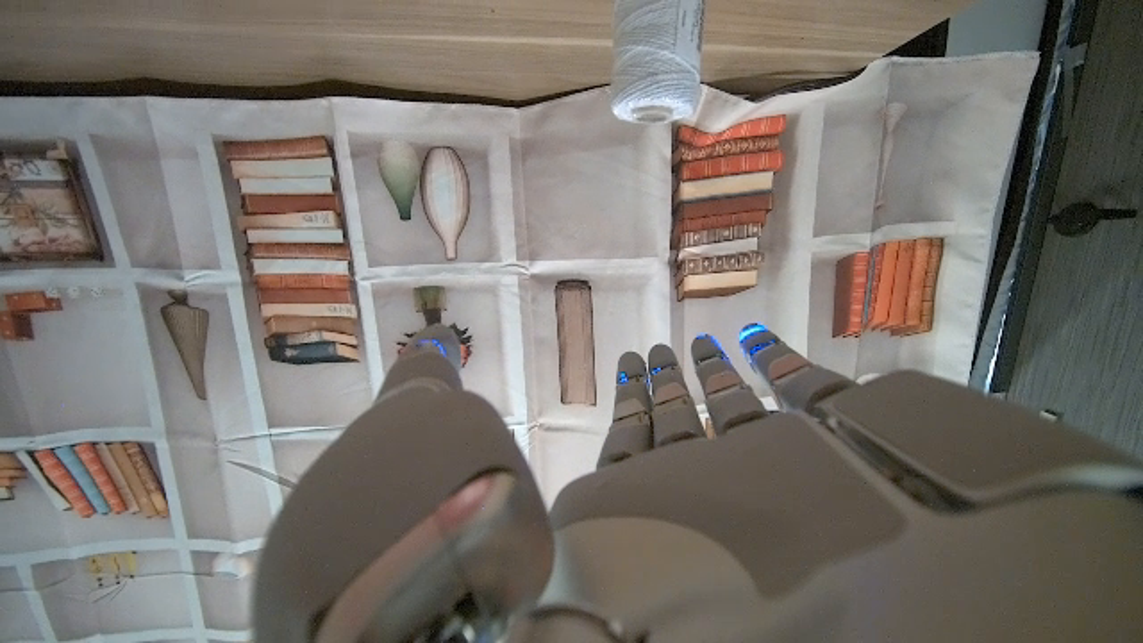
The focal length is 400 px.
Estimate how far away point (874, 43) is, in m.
0.360
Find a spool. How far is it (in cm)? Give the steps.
Position in the image: (659, 56)
Edge pixels: (613, 61), (700, 61)
Span in pixels = 700 − 613 = 87 px
Real span ≈ 4.7 cm
Distance = focal length × real span / span in pixels = 400 × 4.7 / 87 = 21.6 cm
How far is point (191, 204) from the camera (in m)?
0.479
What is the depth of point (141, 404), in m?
0.544
